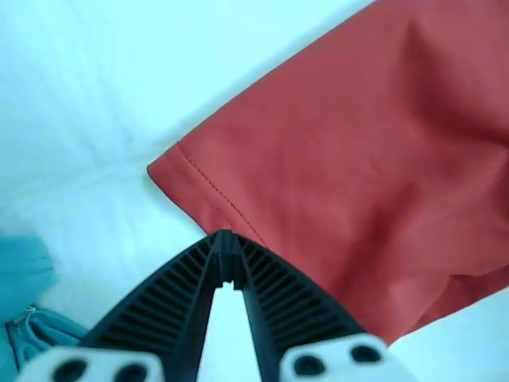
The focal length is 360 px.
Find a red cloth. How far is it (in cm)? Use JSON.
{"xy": [359, 161], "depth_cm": 16.8}
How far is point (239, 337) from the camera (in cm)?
20.0
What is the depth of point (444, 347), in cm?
19.6
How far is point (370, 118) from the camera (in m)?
0.162
